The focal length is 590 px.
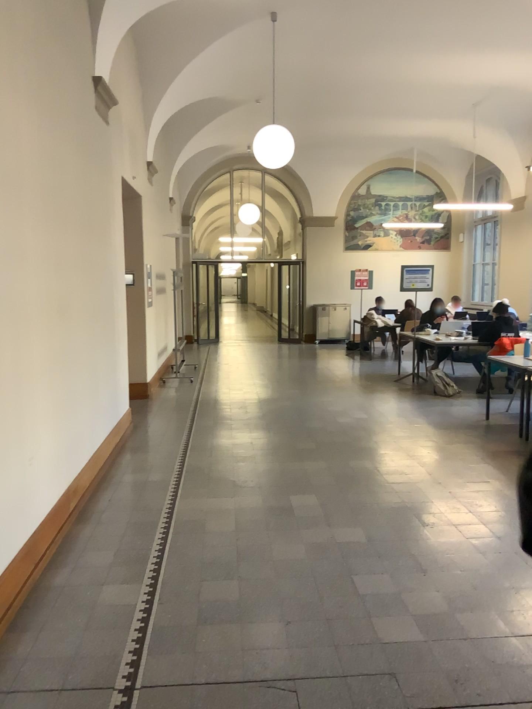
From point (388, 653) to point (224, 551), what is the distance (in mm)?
1202

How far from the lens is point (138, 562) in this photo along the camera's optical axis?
10.7ft

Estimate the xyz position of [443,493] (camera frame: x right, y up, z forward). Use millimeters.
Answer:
(1290, -1058, 4254)

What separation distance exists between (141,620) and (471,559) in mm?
1815

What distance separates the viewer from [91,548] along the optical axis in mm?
3408

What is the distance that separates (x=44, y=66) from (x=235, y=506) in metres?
3.01

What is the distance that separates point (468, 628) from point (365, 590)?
52cm

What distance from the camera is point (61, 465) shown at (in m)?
3.63

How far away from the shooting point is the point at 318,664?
2395 millimetres

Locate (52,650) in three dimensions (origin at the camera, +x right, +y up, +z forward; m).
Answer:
(-0.89, -1.27, 2.46)

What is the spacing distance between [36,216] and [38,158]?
345 mm

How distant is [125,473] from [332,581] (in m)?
2.26

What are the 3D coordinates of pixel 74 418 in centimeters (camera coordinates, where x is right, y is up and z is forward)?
(-129, -49, 401)

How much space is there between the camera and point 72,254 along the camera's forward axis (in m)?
3.98

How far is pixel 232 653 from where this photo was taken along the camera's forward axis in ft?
8.07

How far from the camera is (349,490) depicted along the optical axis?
171 inches

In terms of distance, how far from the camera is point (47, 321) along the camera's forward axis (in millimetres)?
3371

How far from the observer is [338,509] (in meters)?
4.00
